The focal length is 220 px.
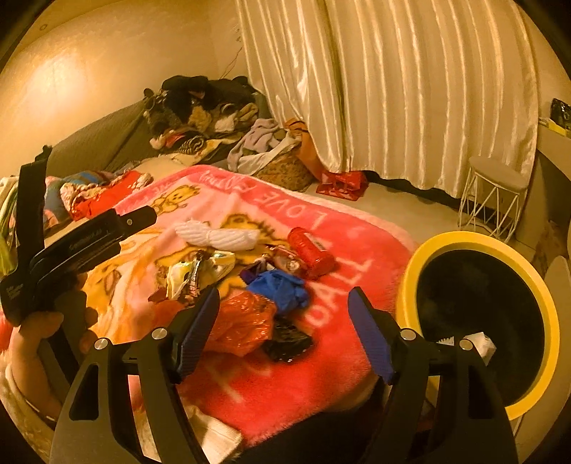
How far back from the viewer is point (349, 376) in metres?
0.17

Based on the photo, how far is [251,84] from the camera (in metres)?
1.61

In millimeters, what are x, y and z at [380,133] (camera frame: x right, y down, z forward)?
(610, -639, 1188)

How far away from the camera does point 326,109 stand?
1.25 m

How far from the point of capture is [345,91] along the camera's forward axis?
1.15 m

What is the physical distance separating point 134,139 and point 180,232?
1937 millimetres

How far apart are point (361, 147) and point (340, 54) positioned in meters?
0.67

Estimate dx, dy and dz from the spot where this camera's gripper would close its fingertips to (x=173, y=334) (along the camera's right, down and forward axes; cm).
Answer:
(-4.9, 0.7, -5.0)

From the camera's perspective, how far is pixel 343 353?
193mm

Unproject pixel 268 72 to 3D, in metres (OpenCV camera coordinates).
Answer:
(-0.135, -1.354, 1.470)

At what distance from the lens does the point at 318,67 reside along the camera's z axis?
1097 millimetres

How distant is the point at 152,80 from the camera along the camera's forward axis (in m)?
1.57

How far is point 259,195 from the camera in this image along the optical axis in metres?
0.46

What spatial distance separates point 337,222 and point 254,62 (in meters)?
1.87

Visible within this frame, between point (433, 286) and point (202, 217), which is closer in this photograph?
point (433, 286)

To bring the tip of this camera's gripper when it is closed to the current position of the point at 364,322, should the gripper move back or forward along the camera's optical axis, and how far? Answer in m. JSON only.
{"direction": "back", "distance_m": 0.032}

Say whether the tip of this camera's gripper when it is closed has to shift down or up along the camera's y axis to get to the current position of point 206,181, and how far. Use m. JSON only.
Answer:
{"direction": "up", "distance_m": 0.195}

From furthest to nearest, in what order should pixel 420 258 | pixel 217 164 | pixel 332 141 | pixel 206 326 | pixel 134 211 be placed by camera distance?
pixel 217 164, pixel 332 141, pixel 420 258, pixel 134 211, pixel 206 326

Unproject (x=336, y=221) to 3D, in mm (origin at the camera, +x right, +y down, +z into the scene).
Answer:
(88, -22, 363)

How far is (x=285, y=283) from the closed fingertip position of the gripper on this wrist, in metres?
0.11

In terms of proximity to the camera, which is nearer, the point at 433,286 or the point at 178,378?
the point at 178,378

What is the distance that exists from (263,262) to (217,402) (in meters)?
0.17

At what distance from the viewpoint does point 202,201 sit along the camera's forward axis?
1.623 feet

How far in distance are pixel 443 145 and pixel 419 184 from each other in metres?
0.31

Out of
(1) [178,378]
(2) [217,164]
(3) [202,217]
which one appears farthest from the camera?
(2) [217,164]

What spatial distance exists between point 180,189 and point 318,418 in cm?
69.3

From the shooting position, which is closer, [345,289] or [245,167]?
[345,289]
